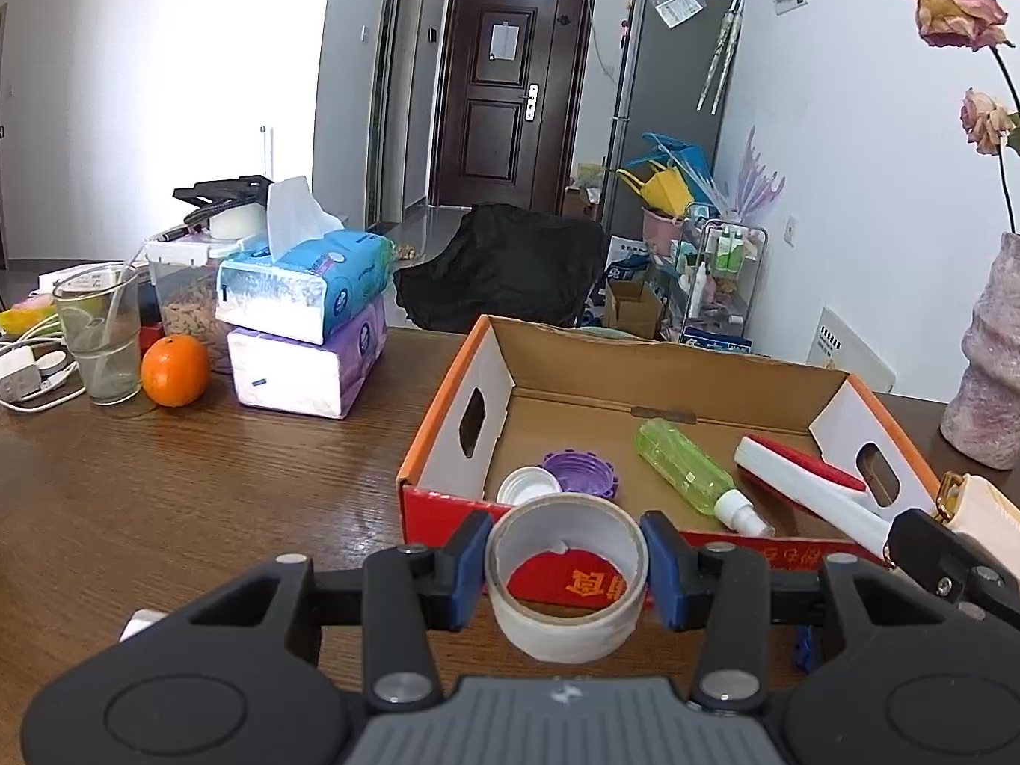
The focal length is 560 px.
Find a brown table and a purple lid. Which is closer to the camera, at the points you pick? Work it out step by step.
Brown table: at (197, 486), depth ≈ 31.4 cm
Purple lid: at (579, 474), depth ≈ 36.3 cm
Comparison: 31.4 < 36.3
Closer: brown table
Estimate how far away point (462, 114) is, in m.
4.116
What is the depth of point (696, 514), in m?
0.369
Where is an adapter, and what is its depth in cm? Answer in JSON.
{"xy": [990, 516], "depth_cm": 13.6}
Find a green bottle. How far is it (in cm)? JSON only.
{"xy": [684, 467], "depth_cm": 37.4}
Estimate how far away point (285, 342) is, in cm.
37.6
